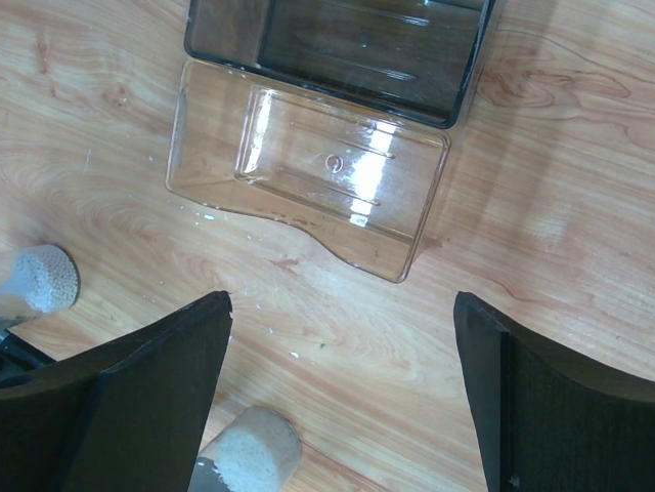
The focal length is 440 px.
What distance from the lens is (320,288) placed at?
1.055 feet

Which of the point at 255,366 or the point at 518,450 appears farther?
the point at 255,366

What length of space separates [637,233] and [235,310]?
28.1 cm

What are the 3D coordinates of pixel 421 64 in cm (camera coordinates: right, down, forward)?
(5.7, -11.1, 26.3)

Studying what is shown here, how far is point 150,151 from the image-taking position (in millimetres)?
362

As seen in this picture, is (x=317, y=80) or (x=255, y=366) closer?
(x=317, y=80)

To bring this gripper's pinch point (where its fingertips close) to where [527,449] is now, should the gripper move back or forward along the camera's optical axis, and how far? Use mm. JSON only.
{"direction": "back", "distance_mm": 65}

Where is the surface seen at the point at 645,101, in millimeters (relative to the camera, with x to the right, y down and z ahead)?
(169, -77, 220)

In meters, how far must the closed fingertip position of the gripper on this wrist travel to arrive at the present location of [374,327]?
0.168

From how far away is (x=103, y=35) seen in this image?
1.180 ft

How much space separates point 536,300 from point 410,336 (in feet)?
0.281

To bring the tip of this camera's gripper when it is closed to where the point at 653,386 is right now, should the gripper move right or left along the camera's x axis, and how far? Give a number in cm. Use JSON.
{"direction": "right", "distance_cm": 4.9}

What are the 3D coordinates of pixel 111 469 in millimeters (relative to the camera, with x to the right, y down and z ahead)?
(-39, 40, 82)

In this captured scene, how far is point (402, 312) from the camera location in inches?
11.78

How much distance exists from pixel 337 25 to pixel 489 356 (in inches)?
9.62

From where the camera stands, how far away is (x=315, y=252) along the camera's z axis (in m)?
0.319

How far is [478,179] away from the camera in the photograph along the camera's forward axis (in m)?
0.263

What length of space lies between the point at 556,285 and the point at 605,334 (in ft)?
0.132

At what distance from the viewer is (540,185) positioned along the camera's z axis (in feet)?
0.817

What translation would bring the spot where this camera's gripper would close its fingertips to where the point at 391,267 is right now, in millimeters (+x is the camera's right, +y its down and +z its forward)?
(39, -5, 147)

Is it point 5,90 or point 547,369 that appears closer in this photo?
point 547,369

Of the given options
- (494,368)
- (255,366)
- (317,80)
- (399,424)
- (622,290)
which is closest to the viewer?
(494,368)

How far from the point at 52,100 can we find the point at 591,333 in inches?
17.98

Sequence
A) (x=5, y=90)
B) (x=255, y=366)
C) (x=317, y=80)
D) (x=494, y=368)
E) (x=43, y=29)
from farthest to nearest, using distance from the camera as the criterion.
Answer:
(x=5, y=90) → (x=43, y=29) → (x=255, y=366) → (x=317, y=80) → (x=494, y=368)

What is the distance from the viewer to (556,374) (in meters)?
0.075

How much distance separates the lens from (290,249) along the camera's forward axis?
32.6 centimetres

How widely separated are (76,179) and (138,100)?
0.334ft
